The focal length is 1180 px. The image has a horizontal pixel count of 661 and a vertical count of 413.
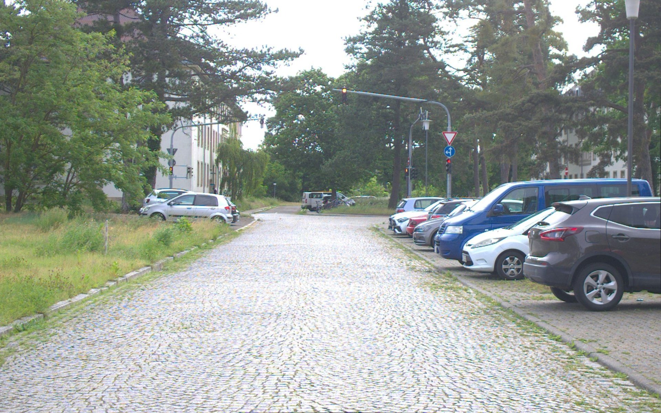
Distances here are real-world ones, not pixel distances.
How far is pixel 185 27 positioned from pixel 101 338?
61394 millimetres

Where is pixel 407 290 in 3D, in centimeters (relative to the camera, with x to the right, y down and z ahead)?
(128, 142, 1904)

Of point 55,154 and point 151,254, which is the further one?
point 55,154

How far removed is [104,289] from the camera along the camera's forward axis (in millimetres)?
18350

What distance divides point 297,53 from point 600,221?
5333 cm

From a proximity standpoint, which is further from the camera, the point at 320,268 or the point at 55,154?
the point at 55,154

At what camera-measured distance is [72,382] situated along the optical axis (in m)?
9.61

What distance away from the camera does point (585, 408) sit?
28.8 feet

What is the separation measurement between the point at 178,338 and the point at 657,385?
4.98 metres

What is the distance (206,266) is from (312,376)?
1593 centimetres

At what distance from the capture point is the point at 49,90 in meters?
45.8

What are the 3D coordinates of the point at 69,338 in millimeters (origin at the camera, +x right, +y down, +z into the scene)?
(-2740, 1432, 12503)

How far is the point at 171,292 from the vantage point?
18457 millimetres

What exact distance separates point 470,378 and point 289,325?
399cm

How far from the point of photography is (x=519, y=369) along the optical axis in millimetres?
10700

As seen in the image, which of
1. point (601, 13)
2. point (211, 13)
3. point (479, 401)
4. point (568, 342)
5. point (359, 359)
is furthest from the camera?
point (211, 13)

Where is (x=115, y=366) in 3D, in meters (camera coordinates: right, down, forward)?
(-1.90, 1.45, 10.50)

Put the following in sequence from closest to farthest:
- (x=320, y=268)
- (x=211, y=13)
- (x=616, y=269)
(x=616, y=269) → (x=320, y=268) → (x=211, y=13)

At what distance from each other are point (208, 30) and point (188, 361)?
207 feet

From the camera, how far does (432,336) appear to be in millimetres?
12802

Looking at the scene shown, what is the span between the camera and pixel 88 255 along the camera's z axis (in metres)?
22.8

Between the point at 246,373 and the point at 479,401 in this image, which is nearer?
the point at 479,401

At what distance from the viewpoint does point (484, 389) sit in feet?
30.8
